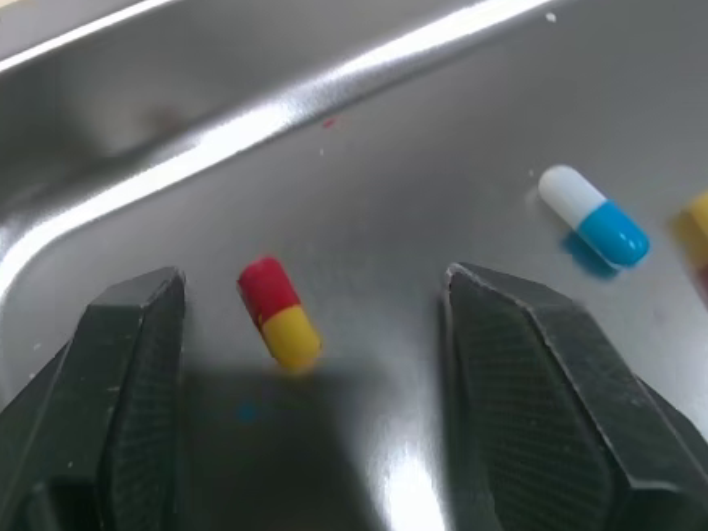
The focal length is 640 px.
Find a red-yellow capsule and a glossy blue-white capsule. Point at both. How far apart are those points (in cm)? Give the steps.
Red-yellow capsule: at (291, 340), depth ≈ 9.9 cm
Glossy blue-white capsule: at (573, 196), depth ≈ 10.7 cm
Offset across the image ≈ 5.3 cm
Depth offset = 10.7 − 9.9 = 0.8 cm
Distance = √(offset across the image² + depth offset²) = √(5.3² + 0.8²) = 5.4 cm
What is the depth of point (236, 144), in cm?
11.5
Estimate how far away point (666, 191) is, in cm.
11.0
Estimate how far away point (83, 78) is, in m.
0.104
